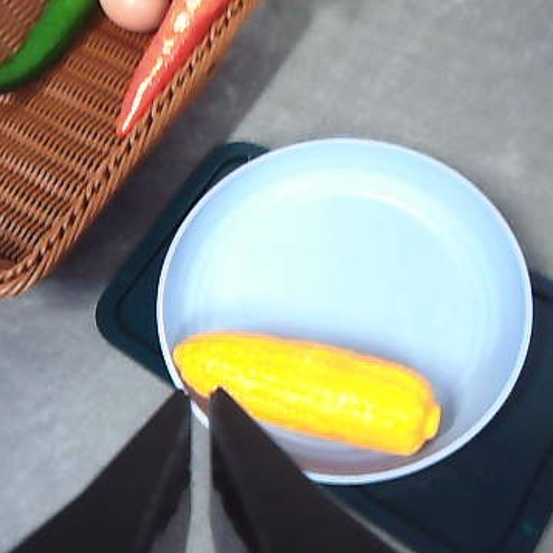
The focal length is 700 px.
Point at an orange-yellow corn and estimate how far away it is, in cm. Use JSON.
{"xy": [309, 391], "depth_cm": 34.3}
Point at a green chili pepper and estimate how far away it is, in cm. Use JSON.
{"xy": [37, 27], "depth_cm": 52.0}
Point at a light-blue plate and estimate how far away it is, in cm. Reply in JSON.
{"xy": [355, 245], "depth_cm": 41.9}
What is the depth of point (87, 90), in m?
0.513
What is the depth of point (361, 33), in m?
0.501
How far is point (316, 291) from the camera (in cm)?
41.0
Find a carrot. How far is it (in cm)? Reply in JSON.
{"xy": [182, 27], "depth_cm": 44.8}
